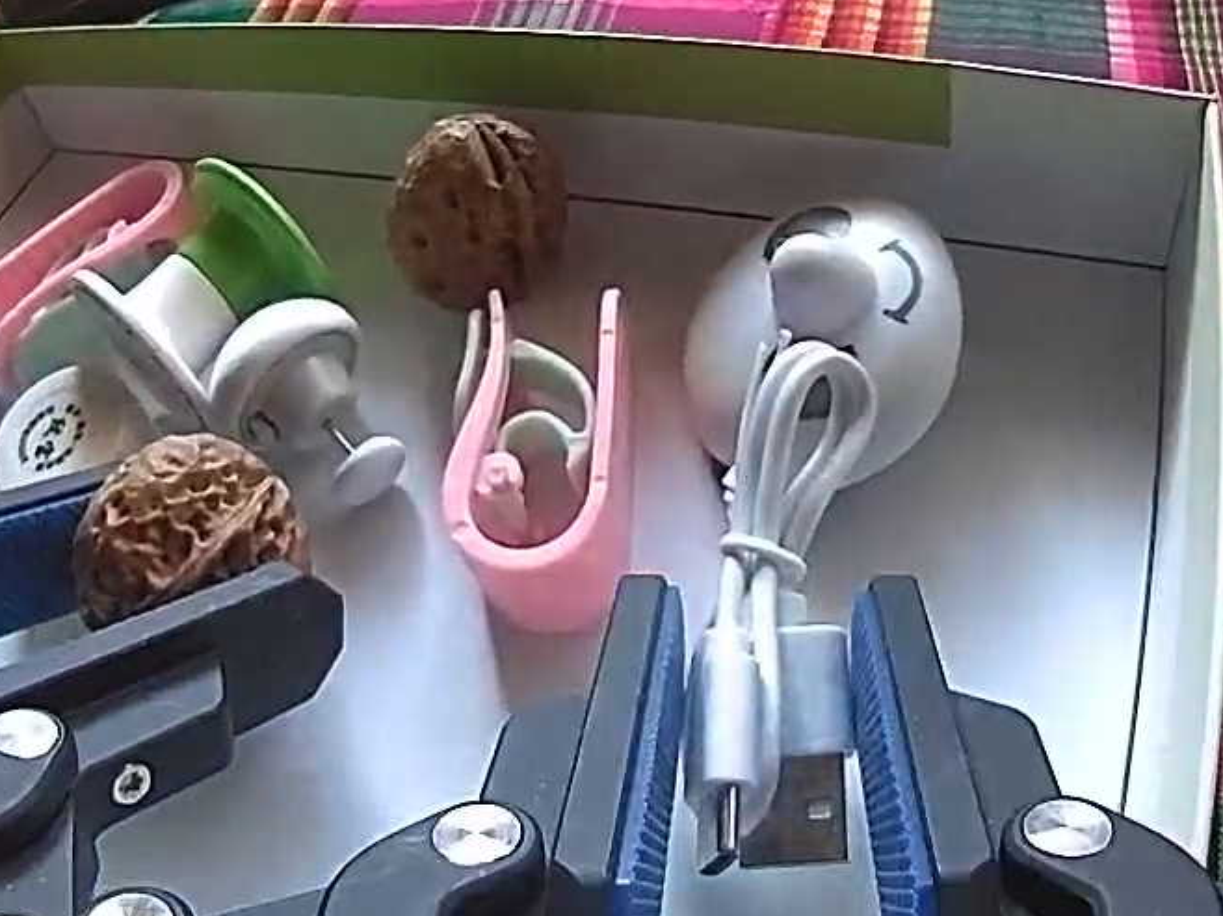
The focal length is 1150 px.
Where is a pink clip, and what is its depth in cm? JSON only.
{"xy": [560, 584], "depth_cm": 13.5}
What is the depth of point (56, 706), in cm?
9.4
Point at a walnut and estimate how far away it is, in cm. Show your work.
Position in the image: (478, 207)
Edge pixels: (389, 212), (565, 212)
Span in pixels = 565 - 389 = 176 px
True span: about 2.6 cm
Distance from the camera = focal length * true span / span in pixels = 1150 * 2.6 / 176 = 17.0 cm
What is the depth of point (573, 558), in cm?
13.2
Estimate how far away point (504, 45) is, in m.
0.173
